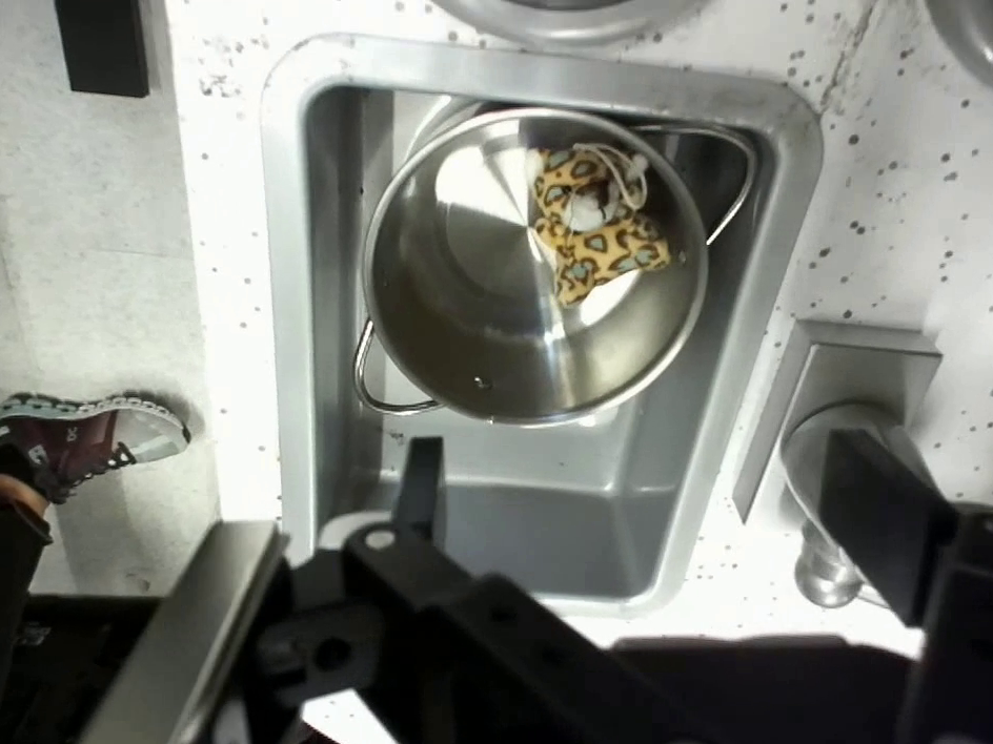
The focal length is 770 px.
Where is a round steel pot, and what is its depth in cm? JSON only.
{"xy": [524, 360], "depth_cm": 31.3}
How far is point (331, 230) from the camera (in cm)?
26.7
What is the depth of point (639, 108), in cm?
24.0
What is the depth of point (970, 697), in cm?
7.6
